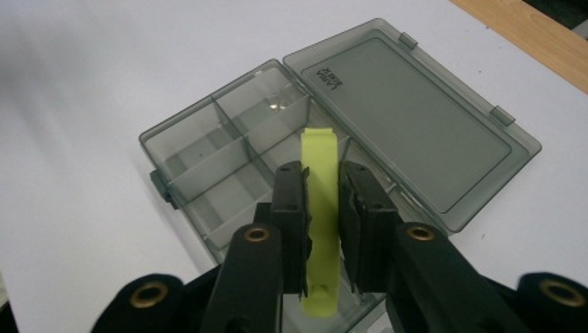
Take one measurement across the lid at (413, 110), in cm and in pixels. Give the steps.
True span: about 20.0 cm
Opposite edges: (338, 35), (496, 193)
Span in the image = sqrt((496 - 338)^2 + (193 - 35)^2) = 223 px
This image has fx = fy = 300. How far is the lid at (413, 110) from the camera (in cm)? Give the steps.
Distance = focal length * true span / span in the image = 300 * 20.0 / 223 = 26.9 cm
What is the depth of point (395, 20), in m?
0.335
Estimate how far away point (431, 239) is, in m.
0.064
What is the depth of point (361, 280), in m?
0.074
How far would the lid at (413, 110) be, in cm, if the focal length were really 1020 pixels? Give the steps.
Distance = focal length * true span / span in the image = 1020 * 20.0 / 223 = 91.5 cm
